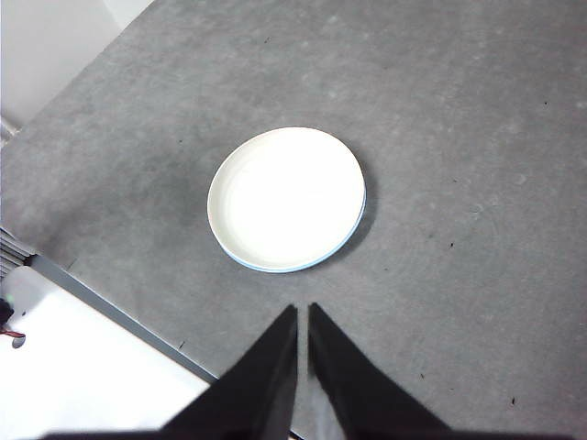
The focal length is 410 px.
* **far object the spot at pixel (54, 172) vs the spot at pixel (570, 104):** the spot at pixel (54, 172)
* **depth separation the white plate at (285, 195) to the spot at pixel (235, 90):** 14 cm
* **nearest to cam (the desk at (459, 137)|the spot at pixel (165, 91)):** the desk at (459, 137)
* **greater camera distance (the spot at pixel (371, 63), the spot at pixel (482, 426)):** the spot at pixel (371, 63)
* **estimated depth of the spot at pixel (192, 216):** 57 cm
